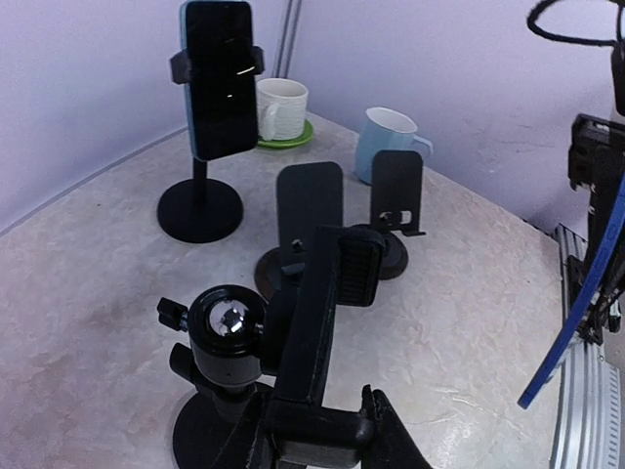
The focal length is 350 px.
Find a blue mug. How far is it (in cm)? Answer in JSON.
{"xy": [389, 129], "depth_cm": 47.3}
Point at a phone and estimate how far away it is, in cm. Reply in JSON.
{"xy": [218, 41], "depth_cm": 25.6}
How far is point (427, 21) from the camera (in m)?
0.558
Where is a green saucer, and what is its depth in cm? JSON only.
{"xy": [309, 131], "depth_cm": 61.8}
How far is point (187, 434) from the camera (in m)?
0.233
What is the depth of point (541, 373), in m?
0.153
